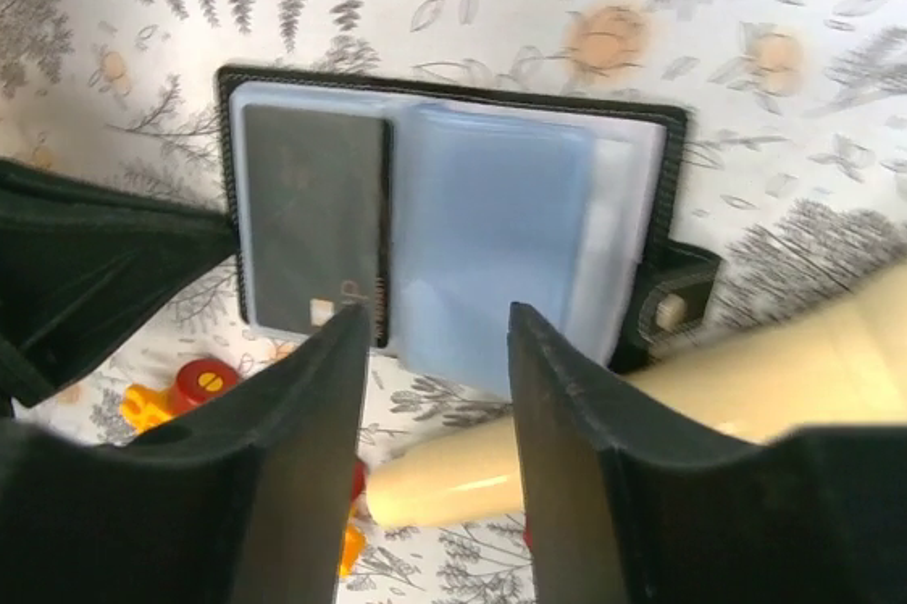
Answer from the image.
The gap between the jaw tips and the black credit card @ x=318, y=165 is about 9 cm.
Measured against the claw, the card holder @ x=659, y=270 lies right.
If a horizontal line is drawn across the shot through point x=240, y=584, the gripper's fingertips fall above it.
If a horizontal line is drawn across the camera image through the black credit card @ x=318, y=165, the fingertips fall below it.
